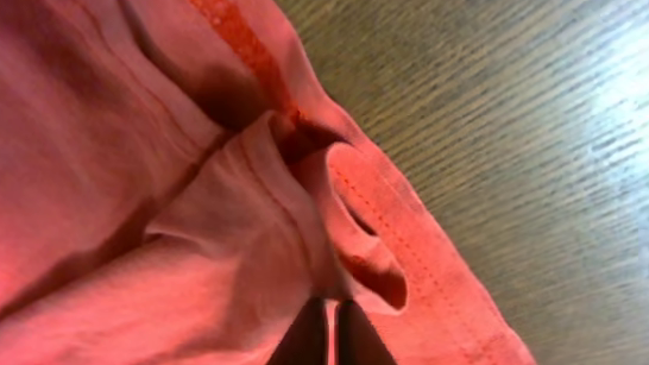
<question>Quick one: depth of the spot at [342, 125]? Use a full sentence.</question>
<answer>The spot at [342, 125] appears at a camera distance of 3.8 inches.</answer>
<question>Give me the range from the camera to the spot at [224, 225]. Use a full sentence.</question>
<answer>From where the picture was taken, the spot at [224, 225] is about 4.1 inches away.</answer>
<question>Where along the depth axis is the spot at [323, 105], counting from the camera? Use a full sentence.</question>
<answer>Judging by eye, the spot at [323, 105] is 3.7 inches from the camera.</answer>
